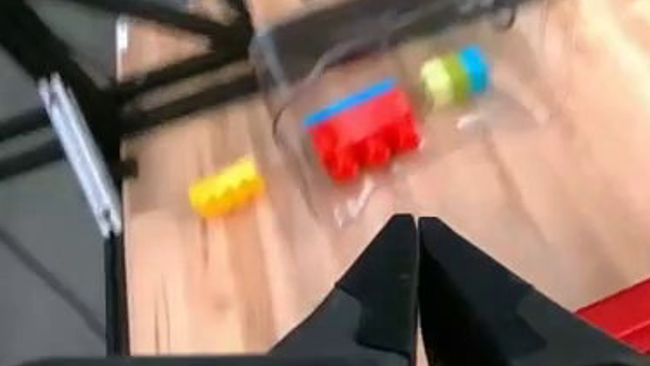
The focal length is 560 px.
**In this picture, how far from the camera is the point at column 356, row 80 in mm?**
585

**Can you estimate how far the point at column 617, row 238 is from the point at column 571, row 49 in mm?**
208

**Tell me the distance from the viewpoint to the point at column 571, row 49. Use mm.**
547

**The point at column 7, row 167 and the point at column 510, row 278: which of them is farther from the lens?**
point at column 7, row 167

